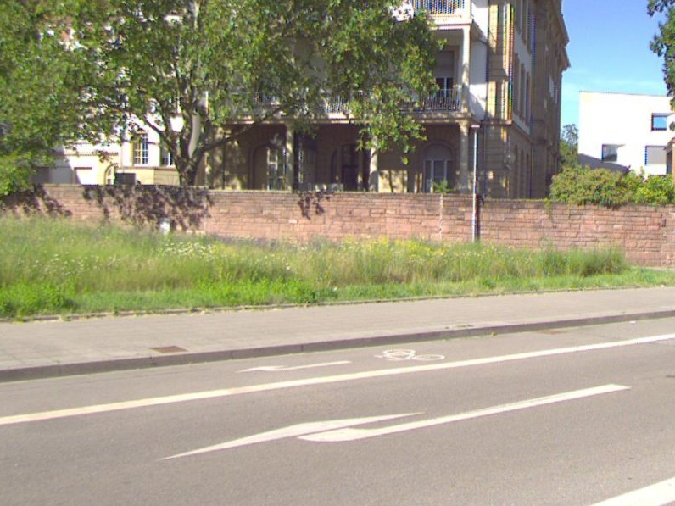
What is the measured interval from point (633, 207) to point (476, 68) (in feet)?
49.0

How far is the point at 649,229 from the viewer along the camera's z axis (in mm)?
29629

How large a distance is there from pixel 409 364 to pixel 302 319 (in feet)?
10.9

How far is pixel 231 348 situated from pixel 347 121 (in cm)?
3500

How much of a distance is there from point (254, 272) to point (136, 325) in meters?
4.45

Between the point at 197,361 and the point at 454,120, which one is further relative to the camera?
the point at 454,120

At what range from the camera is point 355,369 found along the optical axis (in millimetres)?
9265

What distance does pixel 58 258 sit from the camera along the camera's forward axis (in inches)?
563

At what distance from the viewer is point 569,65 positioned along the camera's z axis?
76483 millimetres

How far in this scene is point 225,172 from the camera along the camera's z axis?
46.5 meters

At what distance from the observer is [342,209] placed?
101 ft

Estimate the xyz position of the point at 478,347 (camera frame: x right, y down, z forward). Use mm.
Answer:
(1879, 1200, 11036)

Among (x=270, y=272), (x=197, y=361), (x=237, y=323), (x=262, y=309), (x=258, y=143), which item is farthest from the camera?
(x=258, y=143)

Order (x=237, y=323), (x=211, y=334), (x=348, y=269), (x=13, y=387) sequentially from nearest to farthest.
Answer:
(x=13, y=387) → (x=211, y=334) → (x=237, y=323) → (x=348, y=269)

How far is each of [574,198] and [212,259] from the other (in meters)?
17.7

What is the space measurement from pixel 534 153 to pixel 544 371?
44672mm

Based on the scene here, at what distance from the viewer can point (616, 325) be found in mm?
13551

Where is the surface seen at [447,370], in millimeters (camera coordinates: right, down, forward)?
(1192, 1223, 9031)

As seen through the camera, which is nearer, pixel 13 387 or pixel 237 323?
pixel 13 387

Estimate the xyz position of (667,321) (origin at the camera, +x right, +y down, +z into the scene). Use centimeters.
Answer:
(574, 114, 1429)

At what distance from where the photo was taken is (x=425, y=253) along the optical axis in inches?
767

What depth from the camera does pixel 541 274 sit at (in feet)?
65.7

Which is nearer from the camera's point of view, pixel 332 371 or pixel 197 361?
pixel 332 371
